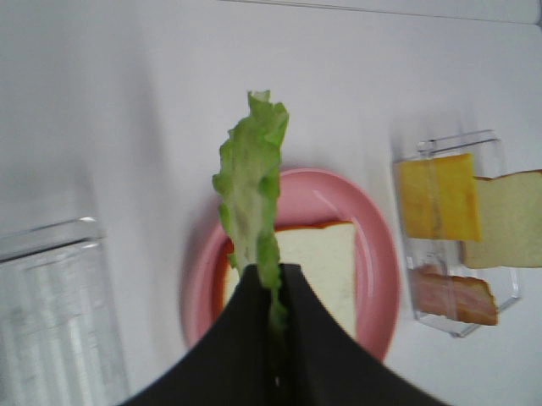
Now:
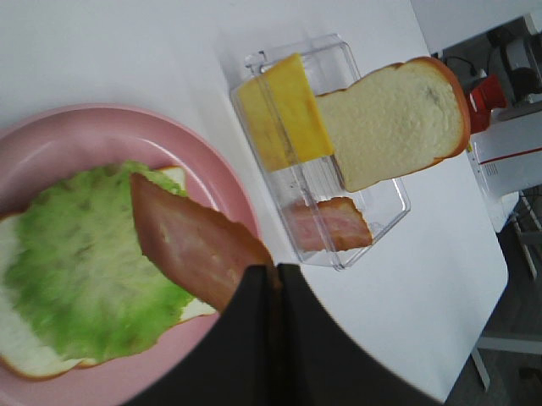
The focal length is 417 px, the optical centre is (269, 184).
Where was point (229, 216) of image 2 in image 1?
[377, 268]
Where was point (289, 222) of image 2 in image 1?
[413, 283]
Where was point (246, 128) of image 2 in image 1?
[399, 196]
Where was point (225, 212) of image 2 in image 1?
[374, 264]
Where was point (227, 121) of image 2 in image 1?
[385, 187]
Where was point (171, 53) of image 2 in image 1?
[358, 127]
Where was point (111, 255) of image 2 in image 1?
hidden
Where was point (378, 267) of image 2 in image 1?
[476, 340]
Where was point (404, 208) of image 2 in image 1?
[514, 295]
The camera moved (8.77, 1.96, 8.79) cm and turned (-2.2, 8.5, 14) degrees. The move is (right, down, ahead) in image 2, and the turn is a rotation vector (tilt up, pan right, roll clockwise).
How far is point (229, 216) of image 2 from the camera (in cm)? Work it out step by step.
Match in image 1: (377, 268)
Lens distortion: small
Corrected for the turn = (377, 268) rotated by (2.2, -8.5, -14) degrees = (328, 229)
Disparity in x = 328 - 229 = 99 px
Pixels from centre = 328 - 269 = 59 px
Depth = (focal length * move right - pixels from centre * move ahead) / disparity = (417 * 8.77 - 59 * 8.79) / 99 = (3657.09 - 518.61) / 99 = 3138.48 / 99 = 31.7 cm
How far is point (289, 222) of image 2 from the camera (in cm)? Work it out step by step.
Match in image 1: (413, 283)
Lens distortion: small
Corrected for the turn = (413, 283) rotated by (2.2, -8.5, -14) degrees = (363, 234)
Disparity in x = 363 - 289 = 74 px
Pixels from centre = 363 - 269 = 94 px
Depth = (focal length * move right - pixels from centre * move ahead) / disparity = (417 * 8.77 - 94 * 8.79) / 74 = (3657.09 - 826.26) / 74 = 2830.83 / 74 = 38.3 cm
